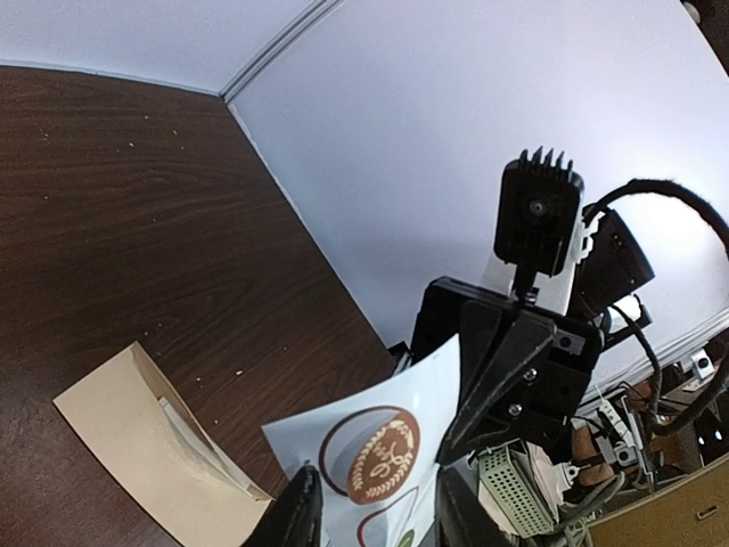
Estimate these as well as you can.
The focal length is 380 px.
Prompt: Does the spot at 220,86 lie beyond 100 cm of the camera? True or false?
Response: false

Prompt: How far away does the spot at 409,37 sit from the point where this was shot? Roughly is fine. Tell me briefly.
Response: About 66 cm from the camera.

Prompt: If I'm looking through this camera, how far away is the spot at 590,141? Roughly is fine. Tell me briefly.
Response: I'd say 61 cm.

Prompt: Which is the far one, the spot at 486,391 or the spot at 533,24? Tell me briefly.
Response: The spot at 533,24 sits farther back.

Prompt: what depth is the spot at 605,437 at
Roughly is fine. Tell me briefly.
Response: 73 cm, roughly.

